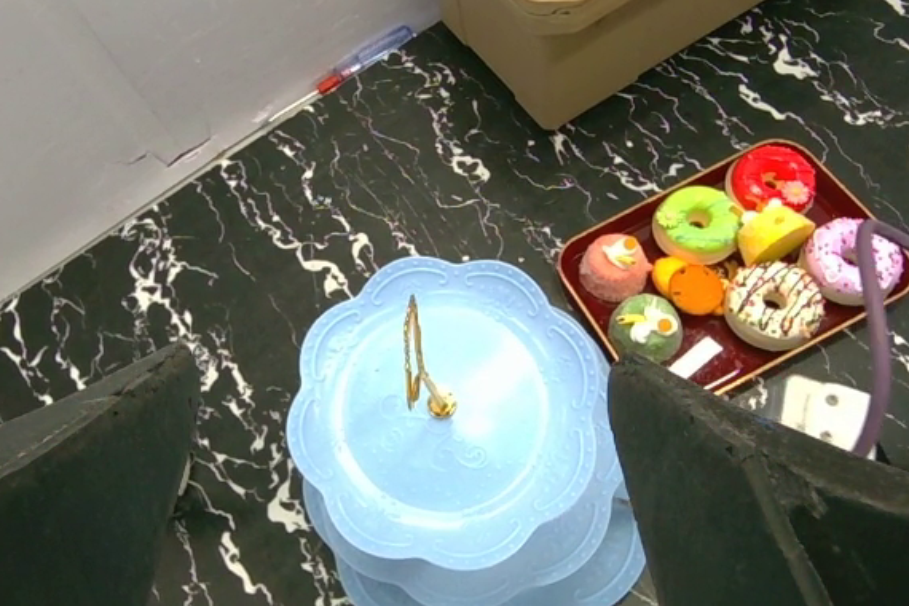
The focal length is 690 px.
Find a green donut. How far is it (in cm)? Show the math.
Location: (699, 216)
Endpoints: (660, 207), (738, 231)
Span in the image = sqrt((738 - 660)^2 + (231 - 207)^2) = 82 px
True span: about 6.3 cm
Depth = focal length * true span / span in the image = 690 * 6.3 / 82 = 53.0 cm
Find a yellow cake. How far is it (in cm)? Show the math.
Location: (774, 232)
Endpoints: (741, 247), (804, 217)
Span in the image = sqrt((804 - 741)^2 + (247 - 217)^2) = 70 px
True span: about 5.0 cm
Depth = focal length * true span / span in the image = 690 * 5.0 / 70 = 49.3 cm
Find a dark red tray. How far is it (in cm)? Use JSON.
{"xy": [740, 362], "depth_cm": 53.2}
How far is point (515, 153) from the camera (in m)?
0.66
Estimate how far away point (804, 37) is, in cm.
66.0
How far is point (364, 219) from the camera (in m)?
0.66
